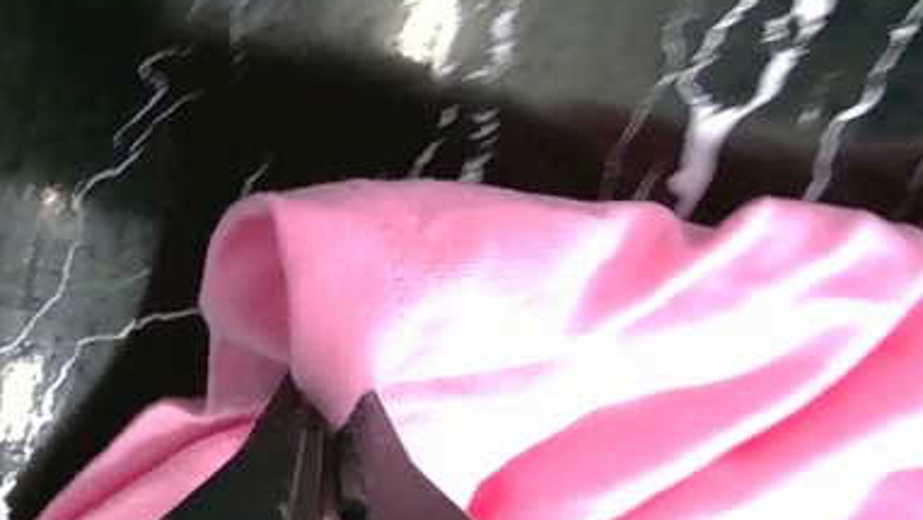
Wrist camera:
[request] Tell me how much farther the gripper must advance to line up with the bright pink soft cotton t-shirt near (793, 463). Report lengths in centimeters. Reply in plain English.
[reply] To be level with the bright pink soft cotton t-shirt near (793, 463), the gripper must still advance 3.1 centimeters.
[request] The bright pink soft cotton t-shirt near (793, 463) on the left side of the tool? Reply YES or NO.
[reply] NO
